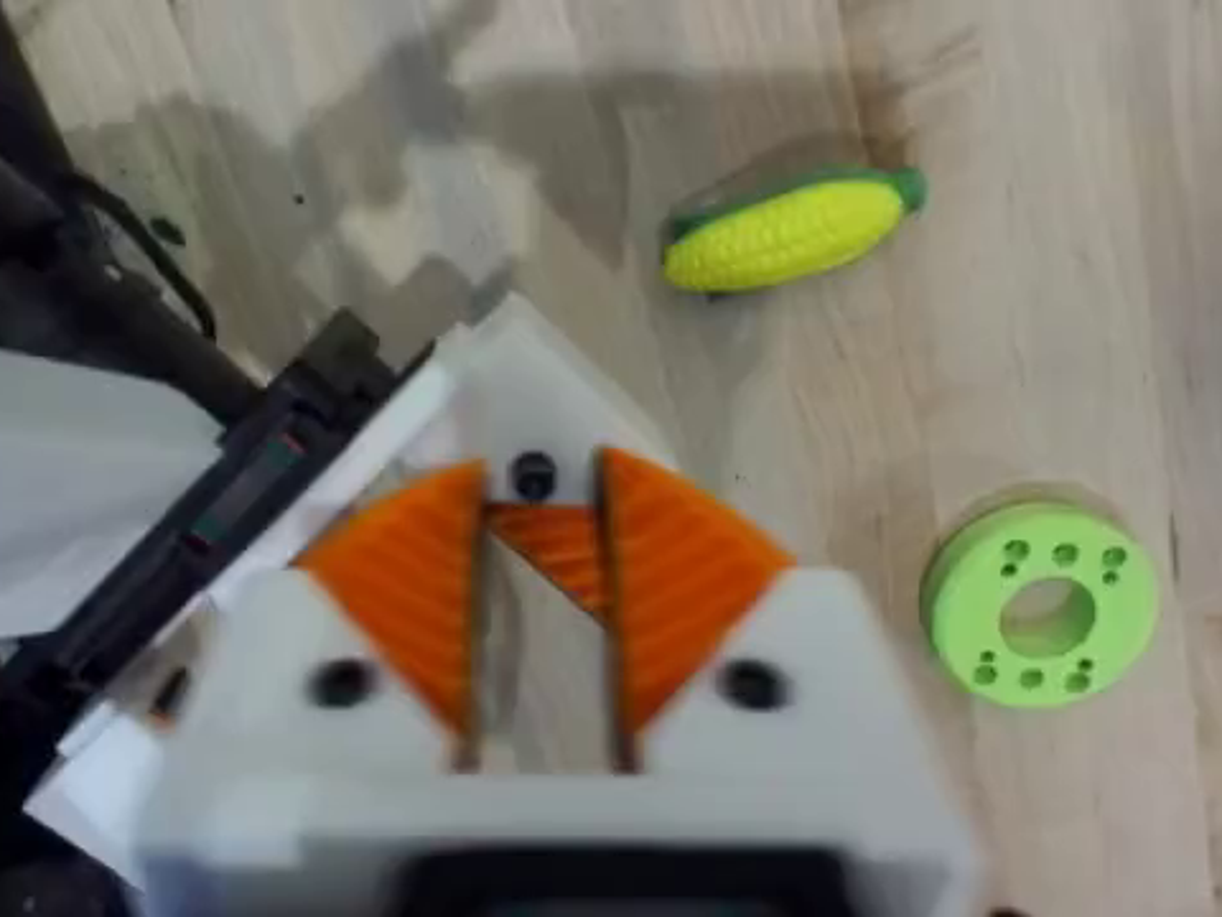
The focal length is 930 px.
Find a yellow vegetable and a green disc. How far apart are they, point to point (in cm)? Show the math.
Yellow vegetable: pixel (775, 240), depth: about 32.8 cm
Green disc: pixel (1039, 584), depth: about 39.4 cm
Difference in the image plane: about 18.5 cm
Depth difference = 39.4 - 32.8 = 6.6 cm
Distance = sqrt(difference in the image plane^2 + depth difference^2) = sqrt(18.5^2 + 6.6^2) = 19.6 cm
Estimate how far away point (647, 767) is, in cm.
11.1
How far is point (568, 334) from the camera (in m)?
0.37
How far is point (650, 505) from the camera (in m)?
0.17
